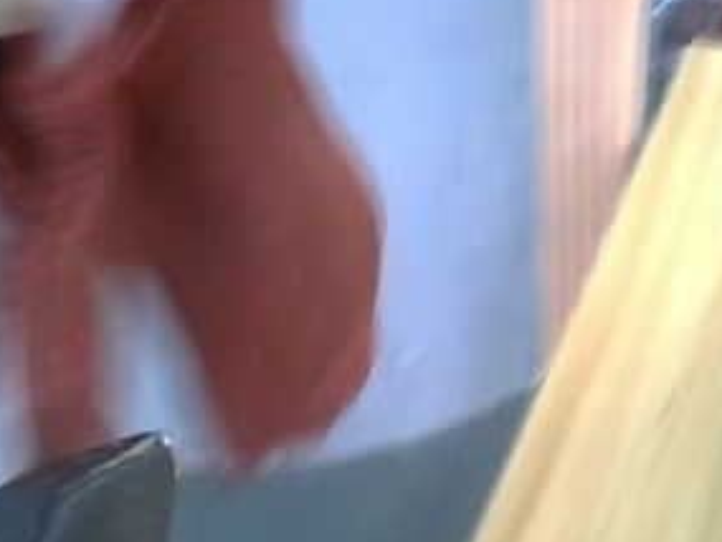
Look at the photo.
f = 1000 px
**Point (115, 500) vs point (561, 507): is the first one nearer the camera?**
Yes.

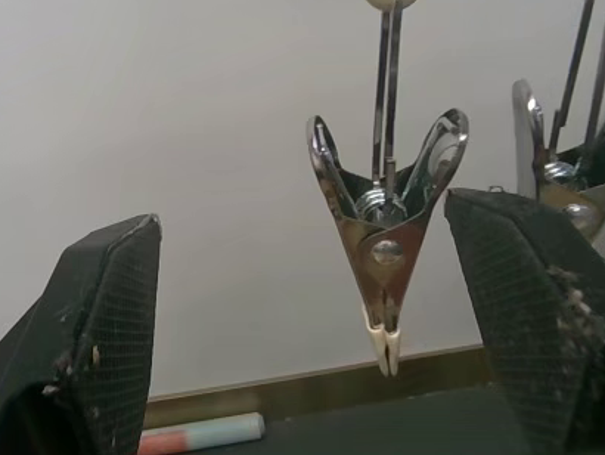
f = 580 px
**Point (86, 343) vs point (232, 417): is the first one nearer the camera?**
Yes.

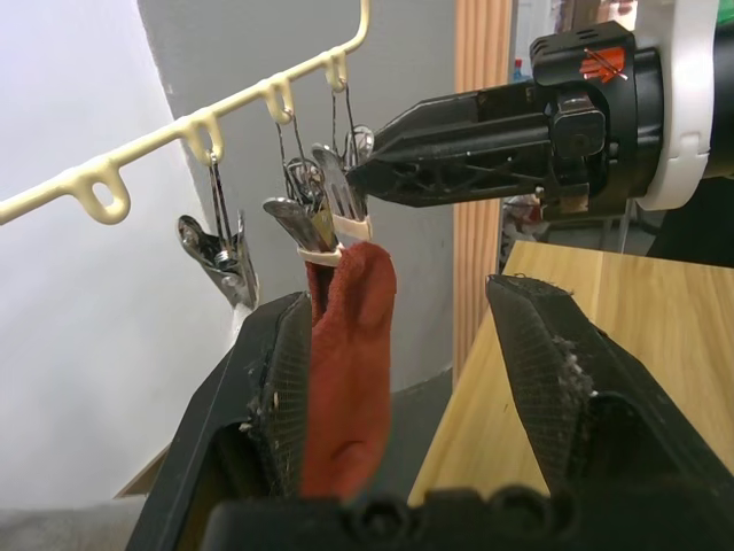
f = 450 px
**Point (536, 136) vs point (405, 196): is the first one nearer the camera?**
Yes.

